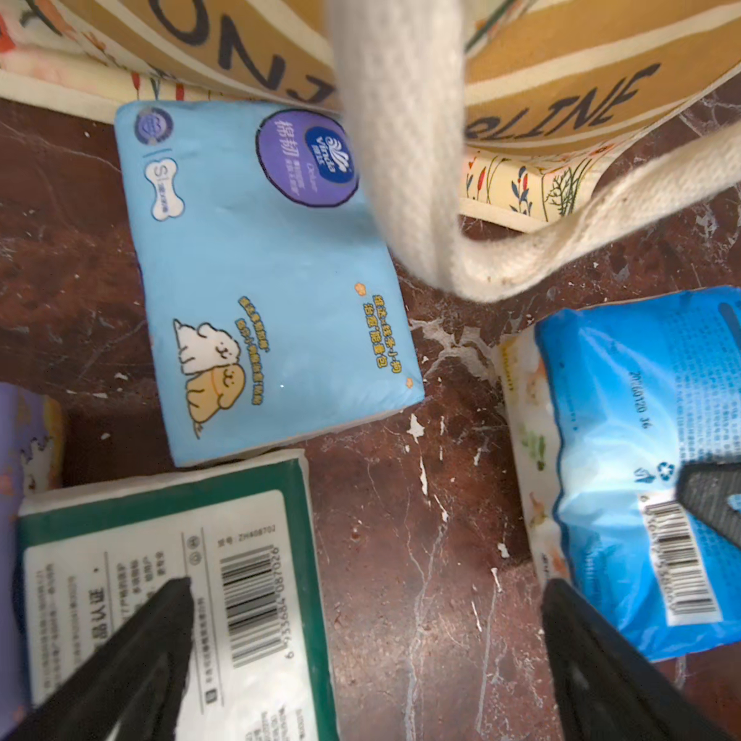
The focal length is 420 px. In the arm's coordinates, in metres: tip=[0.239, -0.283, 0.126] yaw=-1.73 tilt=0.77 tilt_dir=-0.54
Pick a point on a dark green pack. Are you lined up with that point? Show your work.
Dark green pack: pixel (246, 536)
Spot straight below the gripper: (314, 556)
Offset right in the image ≈ -0.025 m
Offset up in the image ≈ 0.008 m
Image right, in the arm's axes = (cos(yaw), sin(yaw)) = (cos(-1.73), sin(-1.73)) = (-0.159, -0.987)
Image up, in the arm's axes = (-sin(yaw), cos(yaw)) = (0.987, -0.159)
Move = offset right × image right + offset up × image up = -0.025 × (-0.159, -0.987) + 0.008 × (0.987, -0.159) = (0.012, 0.023) m
New position = tip + move = (0.239, -0.283) + (0.012, 0.023) = (0.251, -0.260) m
Length of the move = √(0.012² + 0.023²) = 0.026 m
Lined up (within 0.02 m)? 0.026 ≥ 0.02, so no
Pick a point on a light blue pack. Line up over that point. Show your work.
Light blue pack: pixel (269, 276)
Spot straight below the gripper: (314, 556)
Offset right in the image ≈ -0.022 m
Offset up in the image ≈ 0.096 m
Image right, in the arm's axes = (cos(yaw), sin(yaw)) = (cos(-1.73), sin(-1.73)) = (-0.159, -0.987)
Image up, in the arm's axes = (-sin(yaw), cos(yaw)) = (0.987, -0.159)
Move = offset right × image right + offset up × image up = -0.022 × (-0.159, -0.987) + 0.096 × (0.987, -0.159) = (0.098, 0.006) m
New position = tip + move = (0.239, -0.283) + (0.098, 0.006) = (0.337, -0.277) m
Length of the move = √(0.098² + 0.006²) = 0.098 m
Lined up already (within 0.02 m)? 0.098 ≥ 0.02, so no
